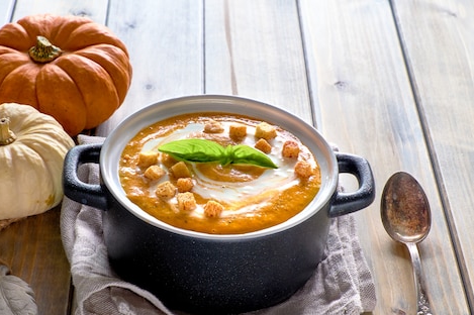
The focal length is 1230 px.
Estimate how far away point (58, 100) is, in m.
0.975
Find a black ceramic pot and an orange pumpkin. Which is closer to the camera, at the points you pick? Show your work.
Black ceramic pot: pixel (215, 255), depth ≈ 79.7 cm
Orange pumpkin: pixel (52, 69), depth ≈ 98.0 cm
Compare the depths: 79.7 < 98.0
Closer: black ceramic pot
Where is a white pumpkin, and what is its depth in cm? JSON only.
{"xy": [3, 162], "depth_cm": 89.3}
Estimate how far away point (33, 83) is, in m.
0.976
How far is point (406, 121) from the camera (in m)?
1.039
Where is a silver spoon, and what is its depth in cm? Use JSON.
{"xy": [411, 232], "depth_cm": 91.6}
